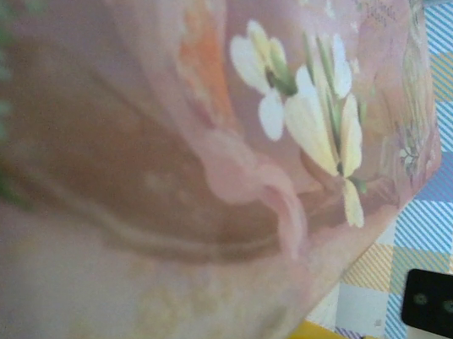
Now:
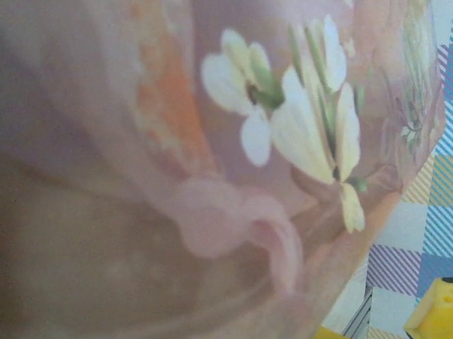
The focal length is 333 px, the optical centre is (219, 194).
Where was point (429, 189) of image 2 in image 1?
[389, 277]
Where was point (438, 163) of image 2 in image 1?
[396, 253]
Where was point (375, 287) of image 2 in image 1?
out of view
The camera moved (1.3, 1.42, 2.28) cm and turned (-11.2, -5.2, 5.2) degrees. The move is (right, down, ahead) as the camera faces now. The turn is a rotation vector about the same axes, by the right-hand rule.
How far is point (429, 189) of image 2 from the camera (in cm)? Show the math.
Same point in image 1: (389, 277)
Lens distortion: small
Without the rotation = (389, 277) rotated by (11.2, 5.2, -5.2) degrees = (428, 195)
Disparity in y = 195 - 189 = 6 px, too small to triangulate
Depth by eye: about 57.1 cm
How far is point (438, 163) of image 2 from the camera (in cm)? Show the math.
Same point in image 1: (396, 253)
Lens distortion: small
Without the rotation = (396, 253) rotated by (11.2, 5.2, -5.2) degrees = (437, 170)
Disparity in y = 170 - 163 = 7 px, too small to triangulate
Depth by eye: about 55.8 cm
